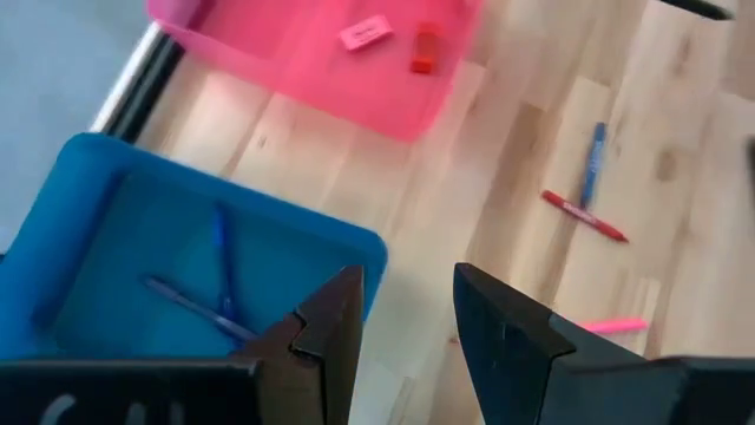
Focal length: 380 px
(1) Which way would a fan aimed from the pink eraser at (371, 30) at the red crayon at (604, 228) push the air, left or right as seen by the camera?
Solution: right
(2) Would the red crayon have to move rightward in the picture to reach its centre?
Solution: no
